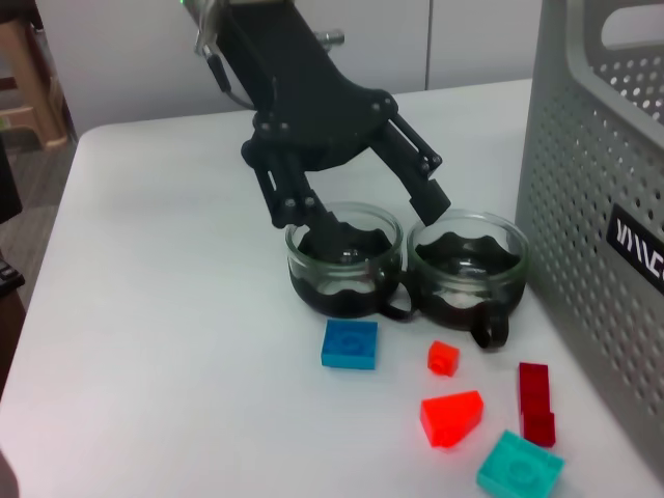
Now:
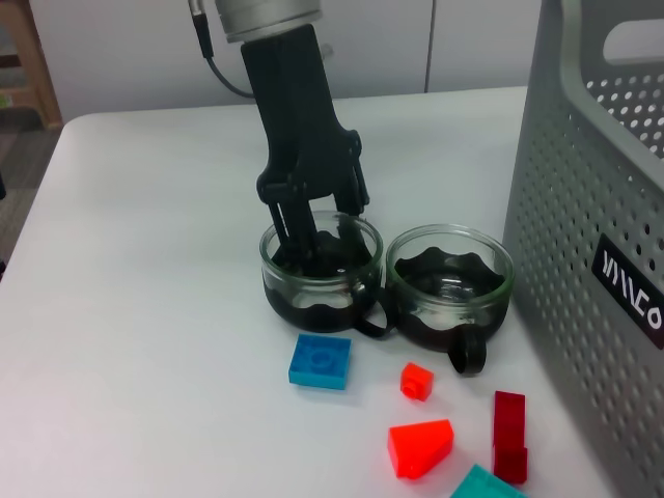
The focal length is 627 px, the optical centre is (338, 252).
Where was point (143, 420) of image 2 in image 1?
[186, 407]
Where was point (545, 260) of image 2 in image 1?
[559, 236]
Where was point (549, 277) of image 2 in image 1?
[564, 252]
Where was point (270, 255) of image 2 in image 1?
[295, 245]
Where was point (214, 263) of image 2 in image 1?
[238, 259]
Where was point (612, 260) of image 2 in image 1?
[626, 228]
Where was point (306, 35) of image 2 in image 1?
moved
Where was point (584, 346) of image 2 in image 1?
[602, 313]
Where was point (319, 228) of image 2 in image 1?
[339, 219]
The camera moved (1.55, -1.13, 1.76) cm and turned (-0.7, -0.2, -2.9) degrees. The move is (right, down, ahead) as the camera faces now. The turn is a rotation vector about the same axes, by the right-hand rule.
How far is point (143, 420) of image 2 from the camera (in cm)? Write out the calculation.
Same point in image 1: (186, 407)
Lens distortion: small
Corrected for the turn = (186, 407) rotated by (0.7, 0.2, 2.9) degrees = (181, 391)
Disparity in x = 181 - 143 = 38 px
Pixels from centre = 181 - 338 = -157 px
Depth = (focal length * move right - pixels from centre * move ahead) / disparity = (627 * 1.55 - (-157) * 1.76) / 38 = (971.85 - (-276.32)) / 38 = 1248.17 / 38 = 32.8 cm
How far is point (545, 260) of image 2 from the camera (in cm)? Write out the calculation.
Same point in image 1: (559, 236)
Lens distortion: small
Corrected for the turn = (559, 236) rotated by (0.7, 0.2, 2.9) degrees = (562, 240)
Disparity in y = 240 - 260 = -20 px
Pixels from centre = 240 - 252 = -12 px
Depth = (focal length * move down - pixels from centre * move ahead) / disparity = (627 * (-1.13) - (-12) * 1.76) / (-20) = (-708.51 - (-21.12)) / (-20) = -687.39 / (-20) = 34.4 cm
